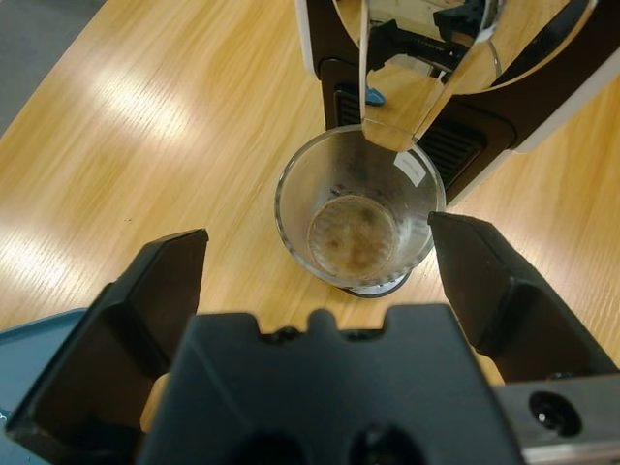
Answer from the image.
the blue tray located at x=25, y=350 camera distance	22.5 centimeters
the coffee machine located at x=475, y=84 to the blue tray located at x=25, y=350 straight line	34.1 centimeters
